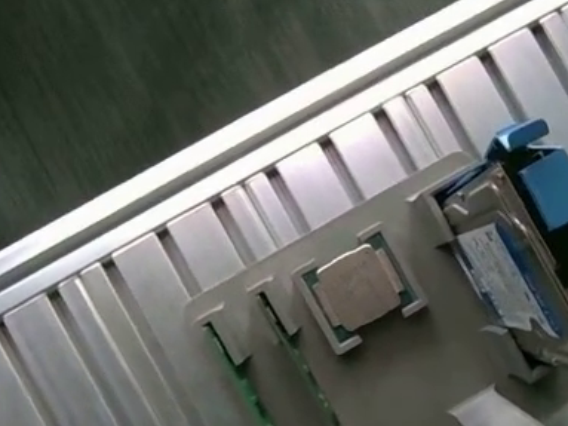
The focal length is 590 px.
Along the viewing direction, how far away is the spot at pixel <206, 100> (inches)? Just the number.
50.3
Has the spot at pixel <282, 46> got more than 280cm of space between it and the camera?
nope
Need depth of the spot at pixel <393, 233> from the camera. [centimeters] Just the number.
36.6
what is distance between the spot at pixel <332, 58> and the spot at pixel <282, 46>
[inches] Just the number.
4.3
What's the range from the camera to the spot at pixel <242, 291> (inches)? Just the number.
14.6
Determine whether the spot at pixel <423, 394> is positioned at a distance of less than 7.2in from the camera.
nope
